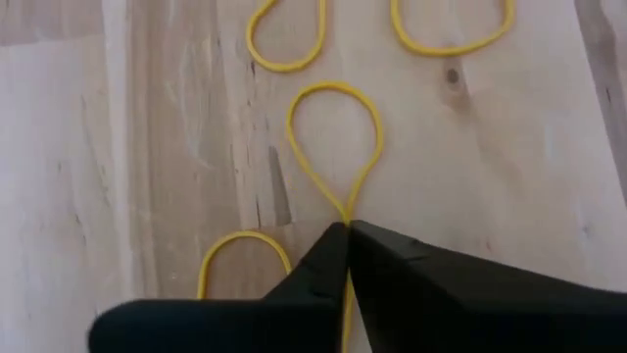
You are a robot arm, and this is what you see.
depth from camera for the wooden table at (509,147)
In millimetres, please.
About 102 millimetres.
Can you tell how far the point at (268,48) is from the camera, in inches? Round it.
About 4 inches.
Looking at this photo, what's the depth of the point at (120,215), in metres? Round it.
About 0.10 metres.
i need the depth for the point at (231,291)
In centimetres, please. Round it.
About 10 centimetres.
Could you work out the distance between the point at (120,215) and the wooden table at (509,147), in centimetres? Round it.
About 13 centimetres.
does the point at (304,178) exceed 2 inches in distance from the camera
Yes.
